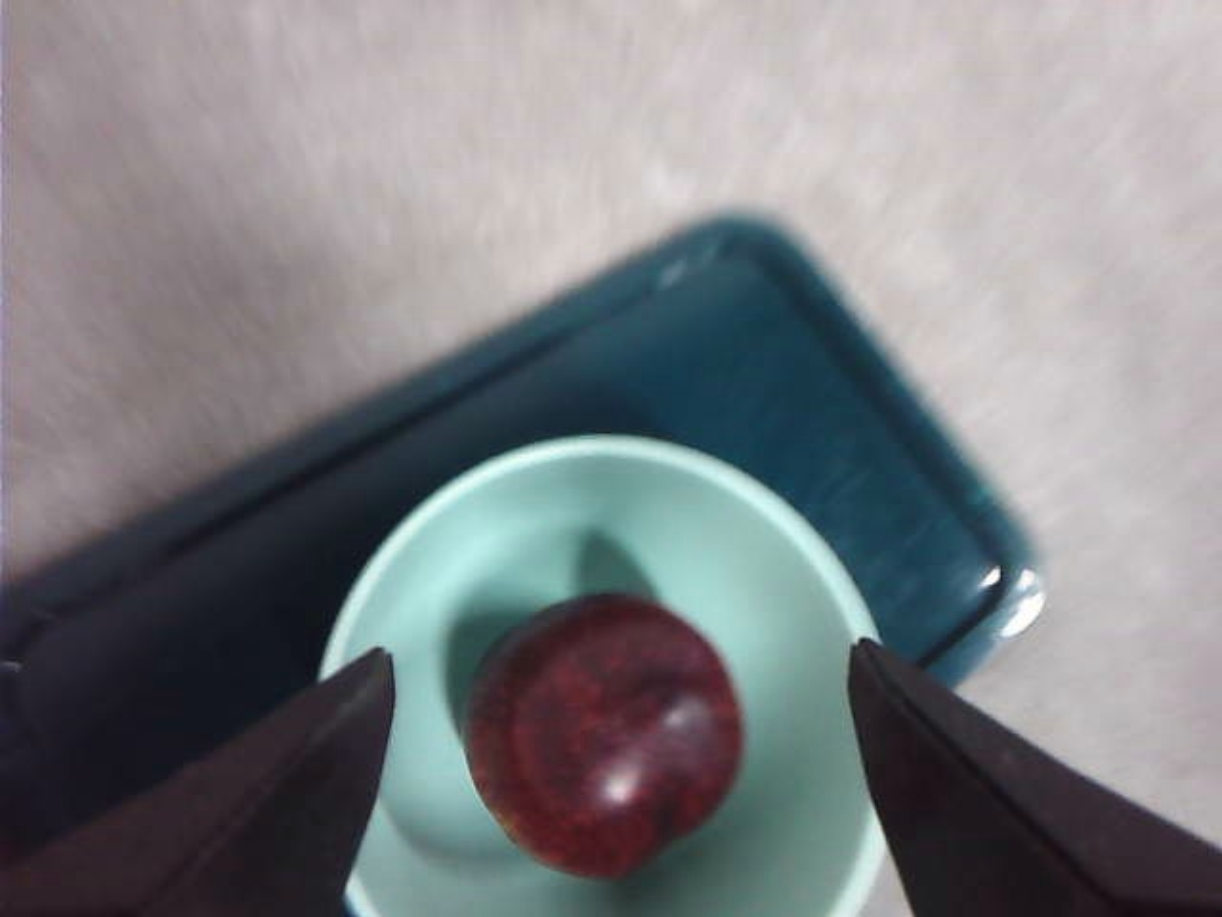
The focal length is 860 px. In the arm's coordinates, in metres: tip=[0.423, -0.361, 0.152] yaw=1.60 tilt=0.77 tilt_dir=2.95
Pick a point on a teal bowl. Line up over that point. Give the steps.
Teal bowl: pixel (558, 520)
Where the gripper would land: (571, 715)
Error right in the image ≈ -0.001 m
Error up in the image ≈ 0.051 m
Image right, in the arm's axes = (cos(yaw), sin(yaw)) = (cos(1.60), sin(1.60)) = (-0.029, 1.000)
Image up, in the arm's axes = (-sin(yaw), cos(yaw)) = (-1.000, -0.029)
Move = error right × image right + error up × image up = -0.001 × (-0.029, 1.000) + 0.051 × (-1.000, -0.029) = (-0.051, -0.002) m
Goal = tip + move = (0.423, -0.361) + (-0.051, -0.002) = (0.372, -0.363) m
Distance to move = √((-0.051)² + (-0.002)²) = 0.051 m
Lined up before the move (within 0.02 m)? 0.051 ≥ 0.02, so no
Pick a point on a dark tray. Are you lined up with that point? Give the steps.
Dark tray: pixel (163, 639)
Where the gripper would land: (571, 715)
Error right in the image ≈ -0.095 m
Error up in the image ≈ 0.023 m
Image right, in the arm's axes = (cos(yaw), sin(yaw)) = (cos(1.60), sin(1.60)) = (-0.029, 1.000)
Image up, in the arm's axes = (-sin(yaw), cos(yaw)) = (-1.000, -0.029)
Move = error right × image right + error up × image up = -0.095 × (-0.029, 1.000) + 0.023 × (-1.000, -0.029) = (-0.020, -0.096) m
Goal = tip + move = (0.423, -0.361) + (-0.020, -0.096) = (0.403, -0.457) m
Distance to move = √((-0.020)² + (-0.096)²) = 0.098 m
Lined up (within 0.02 m)? 0.098 ≥ 0.02, so no
